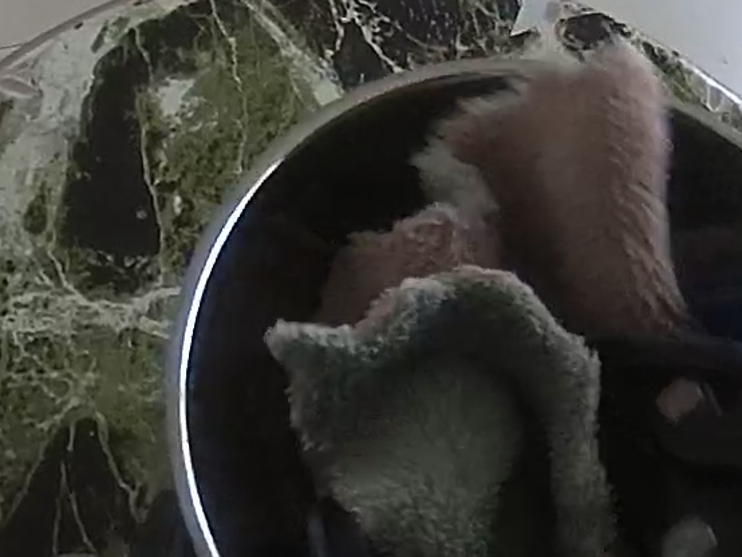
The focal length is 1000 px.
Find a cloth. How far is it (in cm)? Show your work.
Position in the image: (413, 405)
Opposite edges: (334, 499), (596, 414)
Size in the image = √((596 − 334)² + (499 − 414)²) = 275 px
True size ≈ 4.2 cm
Depth = focal length × true size ÷ size in the image = 1000 × 4.2 ÷ 275 = 15.3 cm
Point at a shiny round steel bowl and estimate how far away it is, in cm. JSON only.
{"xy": [339, 174], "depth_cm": 17.0}
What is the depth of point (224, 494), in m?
0.144
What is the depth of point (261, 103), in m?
0.255
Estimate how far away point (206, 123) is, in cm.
25.0
